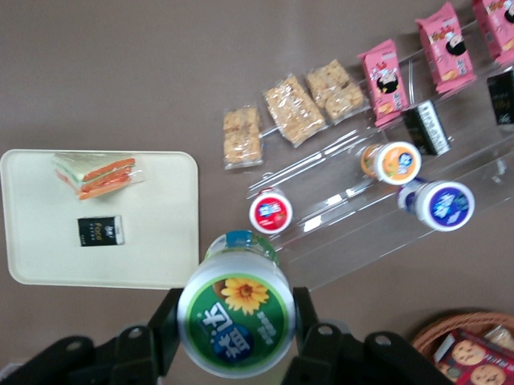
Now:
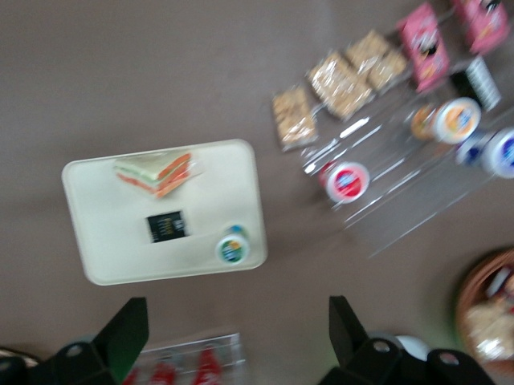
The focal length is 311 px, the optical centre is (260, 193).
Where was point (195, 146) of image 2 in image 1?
[138, 152]
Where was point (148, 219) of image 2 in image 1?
[79, 220]
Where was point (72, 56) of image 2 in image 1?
[29, 43]
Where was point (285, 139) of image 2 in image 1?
[227, 158]
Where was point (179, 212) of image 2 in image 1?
[113, 219]
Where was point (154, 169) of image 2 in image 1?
[84, 169]
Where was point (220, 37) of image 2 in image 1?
[180, 45]
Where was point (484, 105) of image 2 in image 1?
[433, 152]
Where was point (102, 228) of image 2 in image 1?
[33, 223]
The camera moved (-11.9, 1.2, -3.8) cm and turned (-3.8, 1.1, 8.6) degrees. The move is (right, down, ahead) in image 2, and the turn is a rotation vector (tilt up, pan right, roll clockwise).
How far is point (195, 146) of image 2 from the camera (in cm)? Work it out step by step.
Same point in image 1: (138, 152)
Lens distortion: small
With the camera's turn undone = (138, 152) rotated by (3.8, -1.1, -8.6) degrees = (124, 150)
Shift in x = 124 - 195 = -71 px
Pixels from centre = 124 - 260 = -136 px
Depth = (focal length * move right - pixels from centre * move ahead) / shift = (311 * (-11.9) - (-136) * (-3.8)) / (-71) = (-3700.9 - 516.8) / (-71) = -4217.7 / (-71) = 59.4 cm
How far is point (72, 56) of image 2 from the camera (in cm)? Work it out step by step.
Same point in image 1: (29, 43)
Lens distortion: small
With the camera's turn undone = (29, 43) rotated by (3.8, -1.1, -8.6) degrees = (-10, 53)
Shift in x = -10 - 72 = -82 px
Pixels from centre = -10 - 260 = -270 px
Depth = (focal length * move right - pixels from centre * move ahead) / shift = (311 * (-11.9) - (-270) * (-3.8)) / (-82) = (-3700.9 - 1026) / (-82) = -4726.9 / (-82) = 57.6 cm
